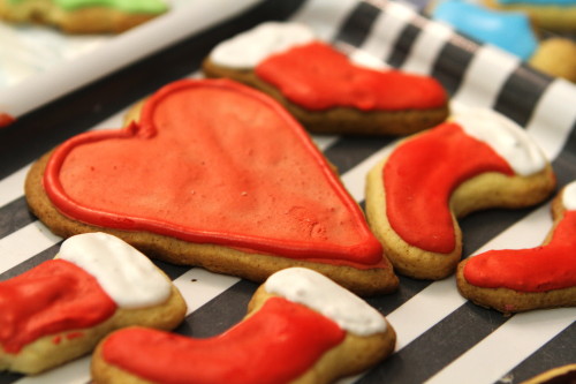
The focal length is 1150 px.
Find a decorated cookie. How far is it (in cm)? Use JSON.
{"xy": [212, 190], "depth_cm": 31.8}
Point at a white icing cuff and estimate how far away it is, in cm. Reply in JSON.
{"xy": [326, 300], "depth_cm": 29.0}
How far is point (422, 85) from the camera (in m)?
0.368
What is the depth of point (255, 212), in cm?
31.3
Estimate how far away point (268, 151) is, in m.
0.335
